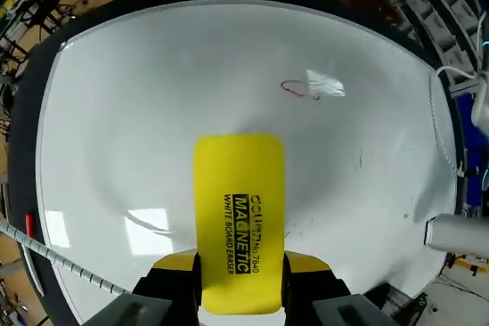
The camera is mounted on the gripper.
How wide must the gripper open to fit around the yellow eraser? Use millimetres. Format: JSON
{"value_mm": 43}
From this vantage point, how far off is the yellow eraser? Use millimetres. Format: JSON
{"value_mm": 90}
